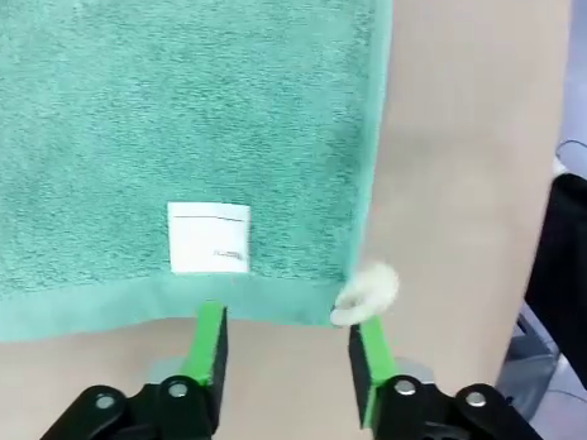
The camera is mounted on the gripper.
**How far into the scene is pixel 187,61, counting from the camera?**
roughly 16 cm

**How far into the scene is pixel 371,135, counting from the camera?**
roughly 18 cm

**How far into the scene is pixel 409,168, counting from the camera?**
roughly 20 cm

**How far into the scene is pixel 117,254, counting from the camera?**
roughly 18 cm

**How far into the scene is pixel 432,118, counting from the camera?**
roughly 19 cm

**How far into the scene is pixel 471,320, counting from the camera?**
roughly 23 cm

